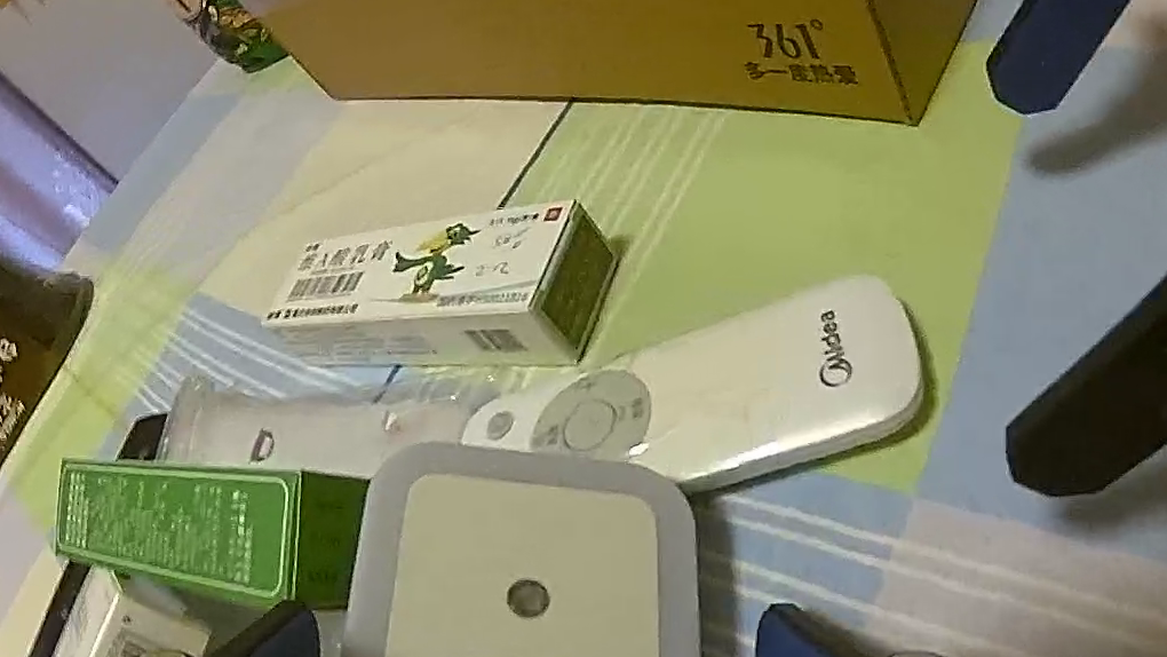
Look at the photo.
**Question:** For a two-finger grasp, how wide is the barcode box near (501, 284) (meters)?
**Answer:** 0.045 meters

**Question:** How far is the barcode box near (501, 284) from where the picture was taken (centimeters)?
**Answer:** 22.9 centimeters

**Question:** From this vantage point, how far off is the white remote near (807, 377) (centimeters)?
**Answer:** 17.4 centimeters

